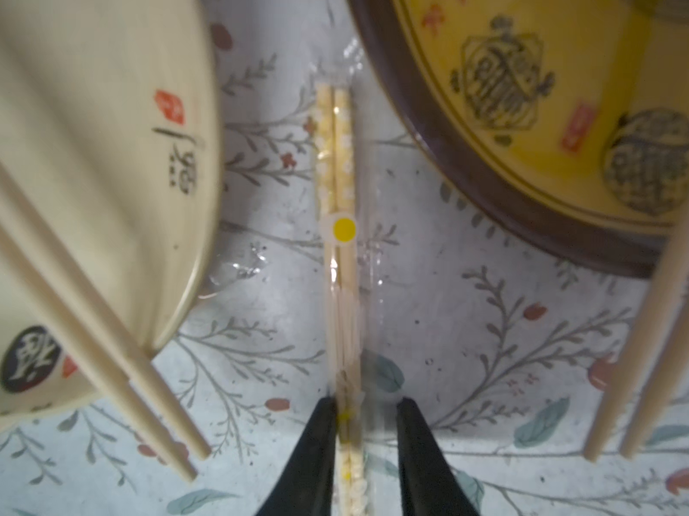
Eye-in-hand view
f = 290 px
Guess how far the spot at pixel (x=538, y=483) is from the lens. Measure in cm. 10.1 centimetres.
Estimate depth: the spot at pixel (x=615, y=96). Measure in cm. 6.0 centimetres.
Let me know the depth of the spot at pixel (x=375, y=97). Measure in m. 0.070 metres.
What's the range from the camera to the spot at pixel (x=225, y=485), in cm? 11.5 centimetres.
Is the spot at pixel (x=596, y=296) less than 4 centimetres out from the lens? No.
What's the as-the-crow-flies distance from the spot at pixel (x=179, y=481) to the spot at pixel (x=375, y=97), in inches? 5.7 inches.
